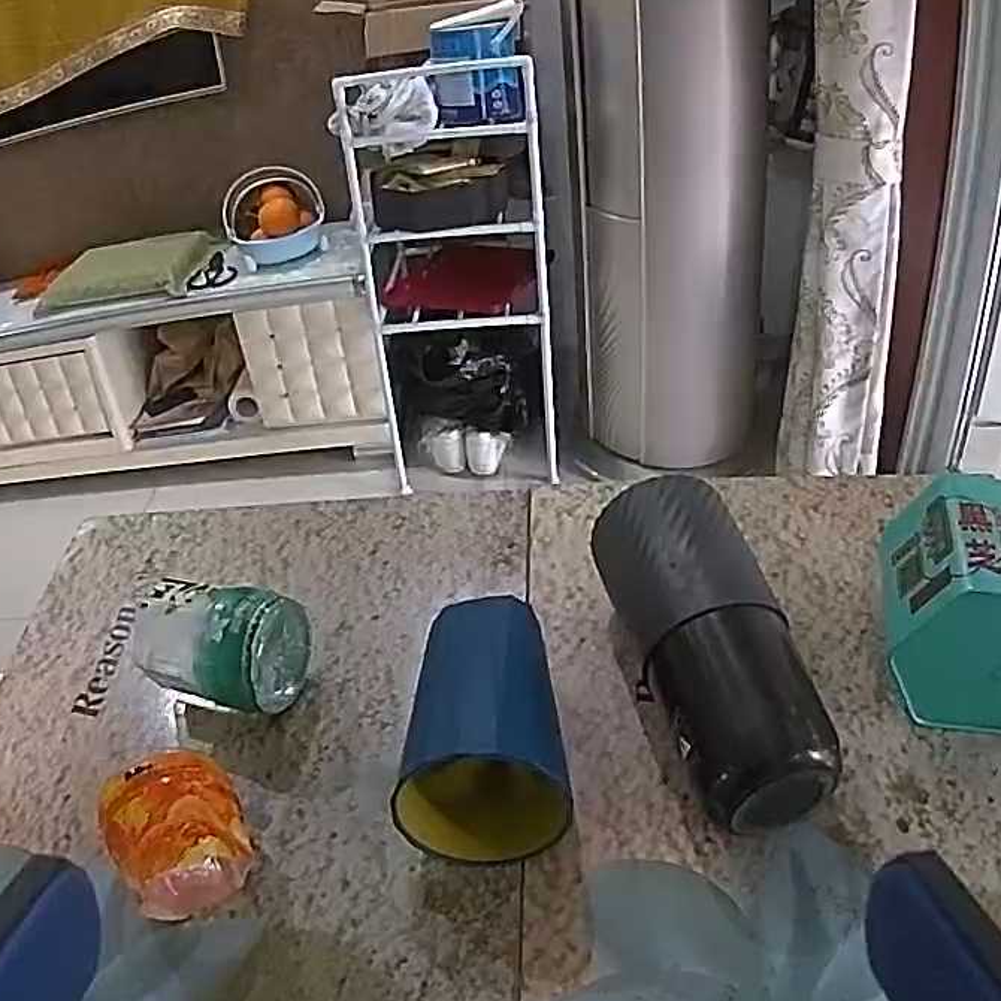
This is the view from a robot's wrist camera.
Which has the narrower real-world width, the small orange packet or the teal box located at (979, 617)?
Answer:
the small orange packet
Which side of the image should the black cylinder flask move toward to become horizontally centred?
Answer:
left
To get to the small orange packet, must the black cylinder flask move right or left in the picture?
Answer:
left
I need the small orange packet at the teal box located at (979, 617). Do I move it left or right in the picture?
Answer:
right
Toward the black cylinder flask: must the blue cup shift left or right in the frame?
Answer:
right
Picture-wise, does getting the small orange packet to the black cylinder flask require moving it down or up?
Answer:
up
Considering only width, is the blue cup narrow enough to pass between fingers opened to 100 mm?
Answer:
yes
